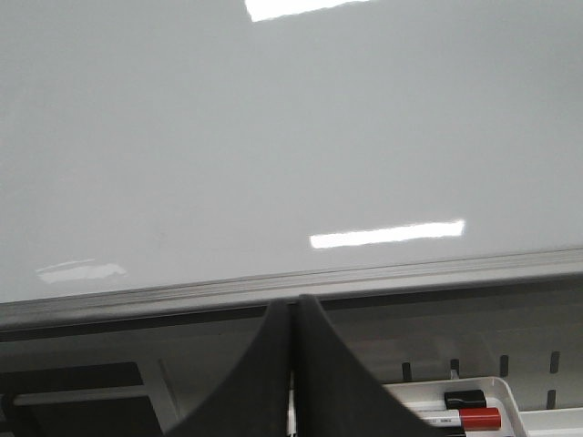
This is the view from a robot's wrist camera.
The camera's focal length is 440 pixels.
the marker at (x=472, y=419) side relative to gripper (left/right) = Right
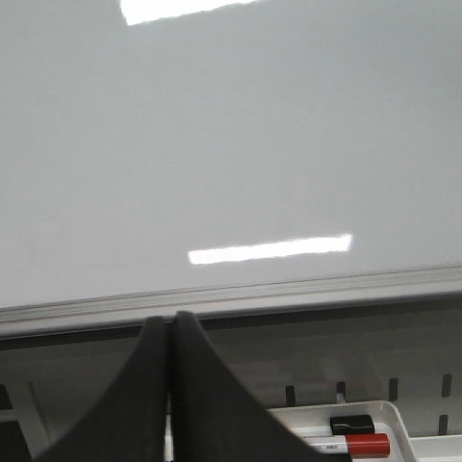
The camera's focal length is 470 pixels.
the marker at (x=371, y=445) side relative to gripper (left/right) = Right
